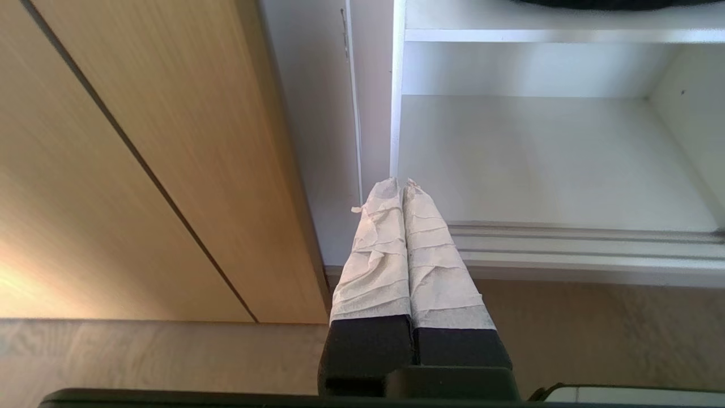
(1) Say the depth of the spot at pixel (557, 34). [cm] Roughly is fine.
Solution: Around 50 cm
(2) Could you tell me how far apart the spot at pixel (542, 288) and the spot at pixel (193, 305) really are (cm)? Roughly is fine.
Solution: Around 74 cm
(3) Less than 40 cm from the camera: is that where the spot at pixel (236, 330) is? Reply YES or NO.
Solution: NO
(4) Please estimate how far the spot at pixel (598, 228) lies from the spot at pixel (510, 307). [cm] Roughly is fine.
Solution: Around 28 cm
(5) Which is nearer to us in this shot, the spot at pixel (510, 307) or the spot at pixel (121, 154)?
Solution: The spot at pixel (121, 154)
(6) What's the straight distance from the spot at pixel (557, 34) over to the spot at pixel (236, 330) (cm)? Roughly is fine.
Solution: Around 79 cm
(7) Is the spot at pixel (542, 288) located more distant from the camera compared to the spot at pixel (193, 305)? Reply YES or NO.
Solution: YES
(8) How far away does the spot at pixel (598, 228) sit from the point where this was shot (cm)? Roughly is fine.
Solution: Around 84 cm
